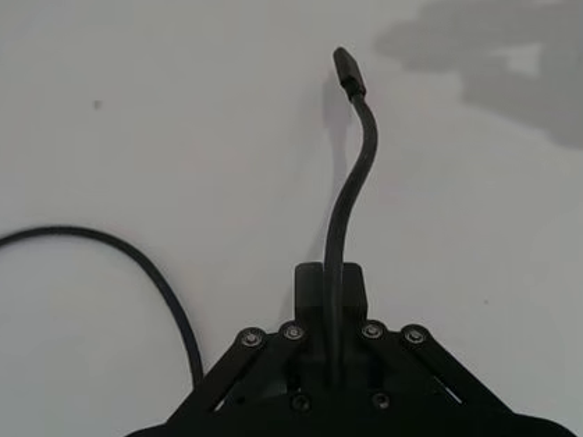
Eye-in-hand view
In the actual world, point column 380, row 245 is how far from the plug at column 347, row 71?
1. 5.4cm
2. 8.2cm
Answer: 2.
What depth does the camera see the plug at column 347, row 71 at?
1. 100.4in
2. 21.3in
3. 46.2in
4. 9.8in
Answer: 4.
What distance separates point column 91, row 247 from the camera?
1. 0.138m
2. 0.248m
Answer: 2.
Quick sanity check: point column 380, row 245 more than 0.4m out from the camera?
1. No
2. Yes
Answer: 1.
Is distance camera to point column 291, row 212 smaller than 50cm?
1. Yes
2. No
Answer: 1.
